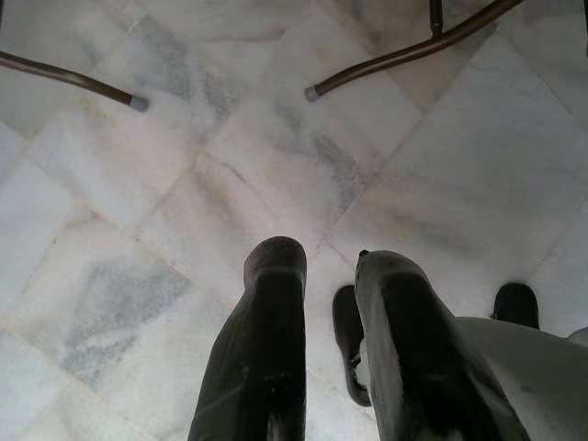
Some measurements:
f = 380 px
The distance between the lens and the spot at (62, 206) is 0.69 m.
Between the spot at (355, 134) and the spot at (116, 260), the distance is 0.49 m.
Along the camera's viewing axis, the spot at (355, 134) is 0.69 m out.
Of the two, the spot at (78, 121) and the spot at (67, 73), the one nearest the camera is the spot at (67, 73).
